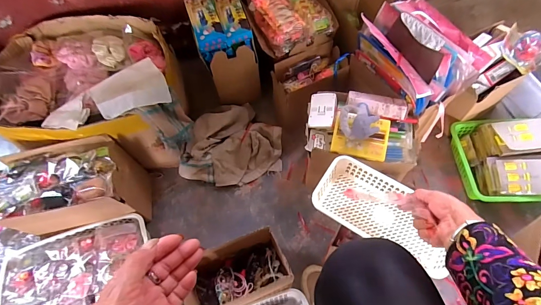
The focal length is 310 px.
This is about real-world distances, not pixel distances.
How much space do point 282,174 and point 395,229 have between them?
1.194ft

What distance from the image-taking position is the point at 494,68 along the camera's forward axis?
762mm

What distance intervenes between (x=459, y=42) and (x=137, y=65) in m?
0.713

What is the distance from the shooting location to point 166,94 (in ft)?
2.280

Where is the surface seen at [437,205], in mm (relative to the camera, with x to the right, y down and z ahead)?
(262, 82, 469)

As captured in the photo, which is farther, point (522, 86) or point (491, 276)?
point (522, 86)

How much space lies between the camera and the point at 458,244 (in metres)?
0.399

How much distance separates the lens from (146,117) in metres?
0.669

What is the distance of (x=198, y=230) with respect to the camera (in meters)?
0.797

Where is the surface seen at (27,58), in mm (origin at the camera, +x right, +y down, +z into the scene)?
(-568, -219, 762)

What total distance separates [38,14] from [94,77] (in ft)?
0.774

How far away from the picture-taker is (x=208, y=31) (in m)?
0.791

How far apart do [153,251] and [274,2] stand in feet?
2.480

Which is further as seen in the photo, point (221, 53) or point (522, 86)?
point (522, 86)

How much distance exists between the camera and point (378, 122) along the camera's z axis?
634 millimetres

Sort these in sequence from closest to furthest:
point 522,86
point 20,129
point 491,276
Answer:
point 491,276 → point 20,129 → point 522,86

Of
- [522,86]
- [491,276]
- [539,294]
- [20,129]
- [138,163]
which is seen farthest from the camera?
[522,86]

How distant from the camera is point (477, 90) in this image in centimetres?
76.0

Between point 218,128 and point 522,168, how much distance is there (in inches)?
31.20

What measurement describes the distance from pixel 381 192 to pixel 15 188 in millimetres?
728

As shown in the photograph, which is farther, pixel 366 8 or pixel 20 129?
pixel 366 8

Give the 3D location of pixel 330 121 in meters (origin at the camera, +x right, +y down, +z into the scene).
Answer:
(0.135, -0.070, 0.683)

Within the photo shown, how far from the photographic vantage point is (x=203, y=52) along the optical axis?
31.71 inches
